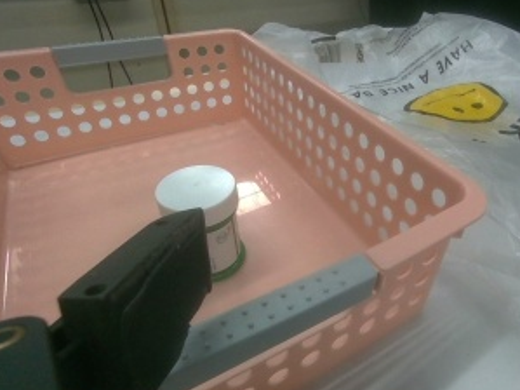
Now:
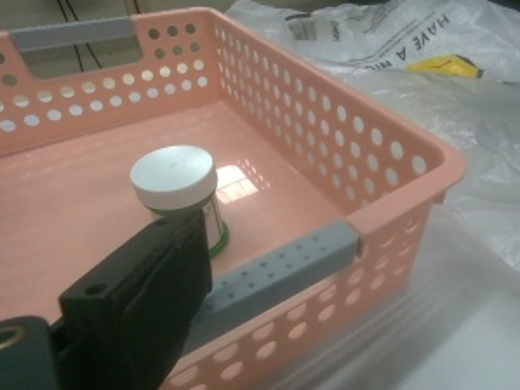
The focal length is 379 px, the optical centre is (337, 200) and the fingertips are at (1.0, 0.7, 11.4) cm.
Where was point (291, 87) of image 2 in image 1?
[314, 112]
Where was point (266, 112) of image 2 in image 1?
[288, 133]
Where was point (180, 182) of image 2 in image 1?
[203, 202]
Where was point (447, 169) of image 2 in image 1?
[468, 206]
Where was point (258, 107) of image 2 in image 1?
[280, 127]
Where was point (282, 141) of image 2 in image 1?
[302, 163]
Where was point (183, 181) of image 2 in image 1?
[206, 202]
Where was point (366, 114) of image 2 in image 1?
[387, 143]
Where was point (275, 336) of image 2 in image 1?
[288, 364]
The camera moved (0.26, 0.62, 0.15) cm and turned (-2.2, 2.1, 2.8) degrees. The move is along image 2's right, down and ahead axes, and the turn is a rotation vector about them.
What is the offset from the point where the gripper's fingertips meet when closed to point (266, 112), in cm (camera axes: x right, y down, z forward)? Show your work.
Match in image 1: (288, 133)
Lens distortion: small
With the camera's turn undone = (288, 133) rotated by (2.2, -2.1, -2.8) degrees = (270, 120)
Shift in y = 120 - 112 = 8 px, too small to triangulate
Estimated depth: about 29.2 cm
Right of the camera = (x - centre x) * depth / focal length = (266 - 337) * 29.2 / 379 = -5.5 cm
Down from the camera = (y - centre y) * depth / focal length = (112 - 200) * 29.2 / 379 = -6.8 cm
Offset = (right, down, depth) - fingertips = (-5.5, -6.8, 29.2) - (1.0, 0.7, 11.4) = (-6.5, -7.5, 17.8) cm
If I closed now, would that point be between the fingertips? no
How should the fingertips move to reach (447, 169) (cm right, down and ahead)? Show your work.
Match in image 1: (468, 206)
Lens distortion: small
With the camera's turn undone = (468, 206) rotated by (2.2, -2.1, -2.8) degrees = (452, 185)
Shift in y = 185 - 169 = 16 px
Pixels from centre = 185 - 200 = -15 px
Depth = (focal length * move down - pixels from centre * move ahead) / shift = (379 * 0.62 - (-15) * 0.15) / 16 = (234.98 - (-2.25)) / 16 = 237.23 / 16 = 14.8 cm
Right of the camera = (x - centre x) * depth / focal length = (447 - 337) * 14.8 / 379 = 4.3 cm
Down from the camera = (y - centre y) * depth / focal length = (169 - 200) * 14.8 / 379 = -1.2 cm
Offset = (right, down, depth) - fingertips = (4.3, -1.2, 14.8) - (1.0, 0.7, 11.4) = (3.3, -1.9, 3.4) cm
If I closed now, would that point be between the fingertips? no
